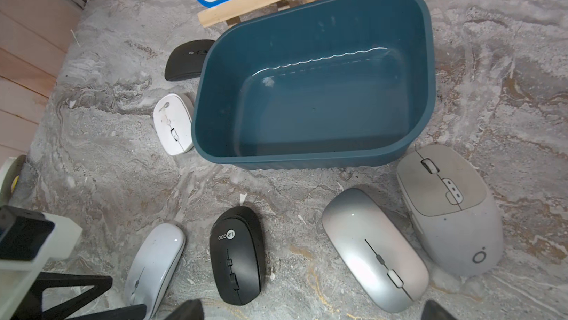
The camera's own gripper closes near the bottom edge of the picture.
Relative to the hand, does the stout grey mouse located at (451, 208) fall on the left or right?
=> It's right for the stout grey mouse located at (451, 208).
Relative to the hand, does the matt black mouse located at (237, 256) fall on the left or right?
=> It's left for the matt black mouse located at (237, 256).
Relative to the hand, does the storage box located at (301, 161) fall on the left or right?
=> It's left for the storage box located at (301, 161).
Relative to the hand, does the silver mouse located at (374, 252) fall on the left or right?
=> It's right for the silver mouse located at (374, 252).
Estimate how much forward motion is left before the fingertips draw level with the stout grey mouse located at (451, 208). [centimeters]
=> 9.6 cm ahead.
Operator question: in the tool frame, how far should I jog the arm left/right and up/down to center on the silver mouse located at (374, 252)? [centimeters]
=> The alignment correction needed for the silver mouse located at (374, 252) in the gripper's frame is 5.6 cm to the right and 6.3 cm down.
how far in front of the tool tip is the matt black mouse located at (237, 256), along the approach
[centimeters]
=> Around 12.6 cm to go.
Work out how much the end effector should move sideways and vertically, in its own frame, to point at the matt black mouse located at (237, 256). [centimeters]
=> The sideways and vertical offset from the gripper's axis to the matt black mouse located at (237, 256) is 8.1 cm to the left and 9.2 cm down.
